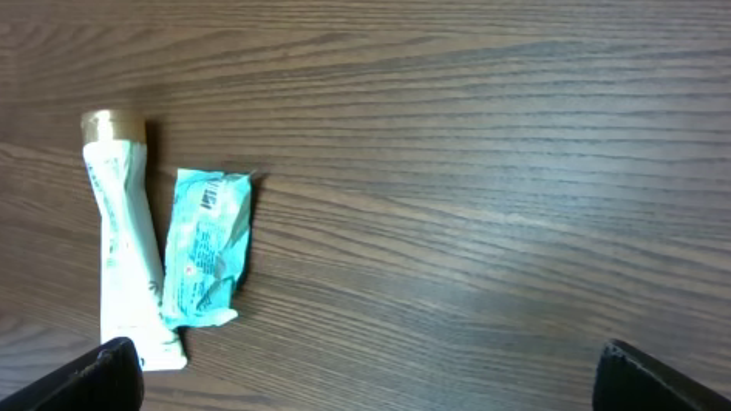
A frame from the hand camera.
The camera's distance to the surface at (76,135) is greater than its distance to the surface at (193,212) by 3.9 inches.
The surface at (122,136) lies at roughly 15.6 inches from the camera.
The surface at (418,11) sits 14.4 inches from the camera.
The 3D distance between the surface at (193,212) and the surface at (226,365) comes to 5.0 inches.
By my estimate, the surface at (226,365) is 15.8 inches from the camera.
Seen from the camera, the surface at (107,23) lies at a depth of 18.2 inches.
